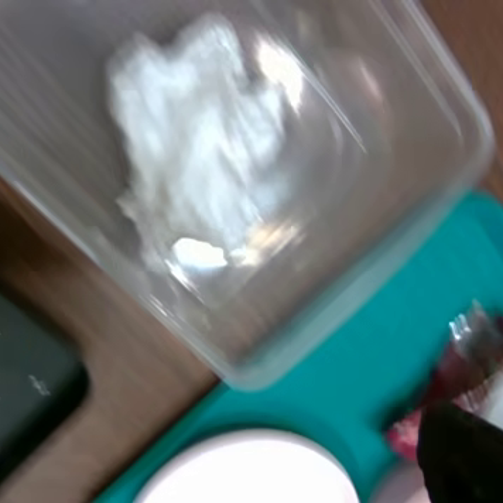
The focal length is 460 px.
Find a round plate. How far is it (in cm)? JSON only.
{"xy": [262, 466], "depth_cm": 34.8}
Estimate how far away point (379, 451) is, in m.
0.371
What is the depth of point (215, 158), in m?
0.258
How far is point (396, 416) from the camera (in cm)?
36.8
